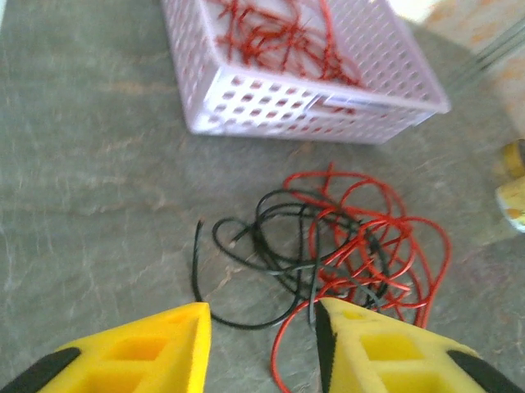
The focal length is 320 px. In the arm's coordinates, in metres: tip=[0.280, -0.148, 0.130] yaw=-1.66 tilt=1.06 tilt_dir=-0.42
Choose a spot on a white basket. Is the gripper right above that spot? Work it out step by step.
White basket: pixel (230, 98)
Going straight down, the gripper lands at: (162, 347)
Gap right in the image: about 0.010 m
Gap up in the image: about 0.154 m
Image right, in the arm's axes = (cos(yaw), sin(yaw)) = (cos(-1.66), sin(-1.66)) = (-0.089, -0.996)
Image up, in the arm's axes = (-sin(yaw), cos(yaw)) = (0.996, -0.089)
Move = gap right * image right + gap up * image up = 0.010 * (-0.089, -0.996) + 0.154 * (0.996, -0.089) = (0.152, -0.024) m
Target = tip + move = (0.280, -0.148) + (0.152, -0.024) = (0.432, -0.172) m
Length of the move = sqrt(0.152^2 + (-0.024)^2) = 0.154 m
Lined up (within 0.02 m)? 0.154 >= 0.02, so no
